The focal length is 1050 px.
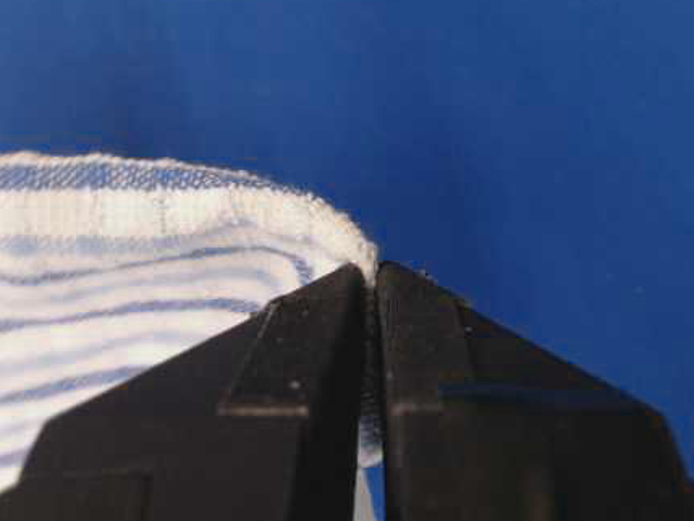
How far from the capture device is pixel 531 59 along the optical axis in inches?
14.35

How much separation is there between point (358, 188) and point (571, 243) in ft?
0.236

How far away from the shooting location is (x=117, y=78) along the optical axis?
1.153 ft

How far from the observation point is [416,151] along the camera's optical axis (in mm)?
349

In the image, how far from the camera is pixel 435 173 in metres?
0.346

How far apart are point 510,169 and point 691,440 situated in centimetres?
10.4

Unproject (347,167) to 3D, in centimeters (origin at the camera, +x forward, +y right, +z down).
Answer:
(34.5, 0.0, -3.1)

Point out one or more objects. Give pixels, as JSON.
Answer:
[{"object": "striped cloth", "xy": [80, 283]}]

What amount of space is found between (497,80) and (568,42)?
3.1cm

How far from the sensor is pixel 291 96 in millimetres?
353

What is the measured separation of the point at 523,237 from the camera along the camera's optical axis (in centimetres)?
34.1

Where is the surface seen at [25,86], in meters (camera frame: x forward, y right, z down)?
(0.348, -0.106, -0.057)

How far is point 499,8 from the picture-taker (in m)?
0.371

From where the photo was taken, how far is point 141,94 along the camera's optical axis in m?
0.350

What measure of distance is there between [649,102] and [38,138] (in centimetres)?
20.6
